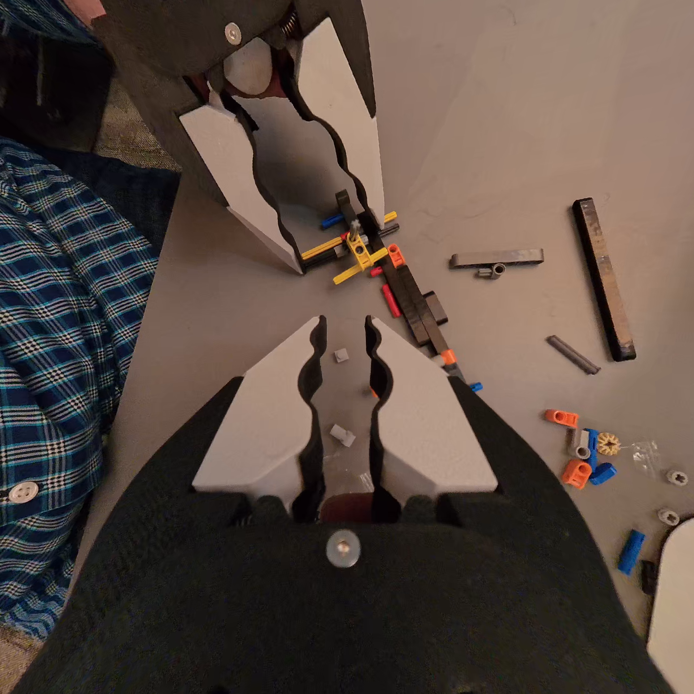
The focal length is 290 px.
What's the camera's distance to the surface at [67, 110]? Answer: ~1.105 m.
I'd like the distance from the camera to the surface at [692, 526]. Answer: ~0.157 m.
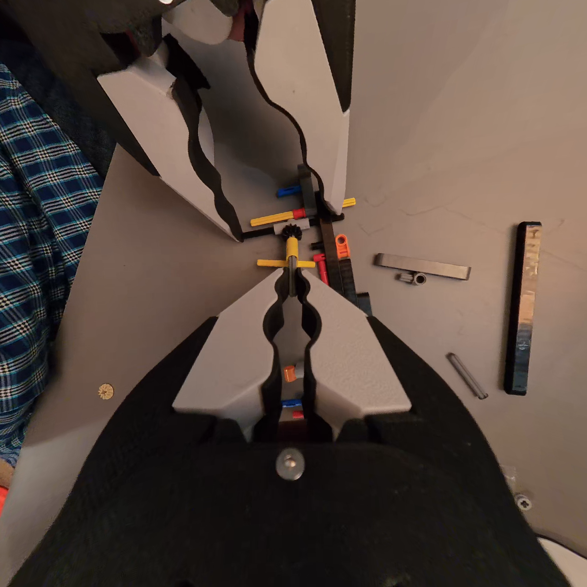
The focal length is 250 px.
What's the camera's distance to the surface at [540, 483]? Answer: ~0.152 m.
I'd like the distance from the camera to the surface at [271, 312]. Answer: ~0.098 m.
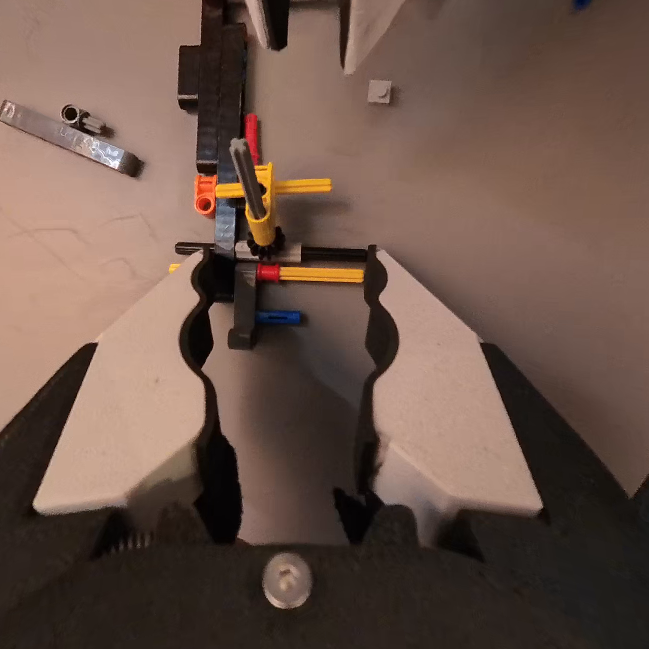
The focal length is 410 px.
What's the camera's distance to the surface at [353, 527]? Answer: ~0.160 m.
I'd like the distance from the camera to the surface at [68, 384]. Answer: ~0.078 m.
